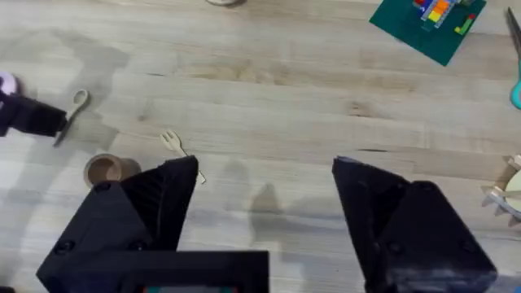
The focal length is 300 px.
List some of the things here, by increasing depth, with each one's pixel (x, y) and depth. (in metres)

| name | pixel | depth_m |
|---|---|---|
| brown cup | [101, 168] | 0.470 |
| wooden fork | [169, 138] | 0.514 |
| white tape roll | [8, 83] | 0.532 |
| green building baseplate | [400, 19] | 0.554 |

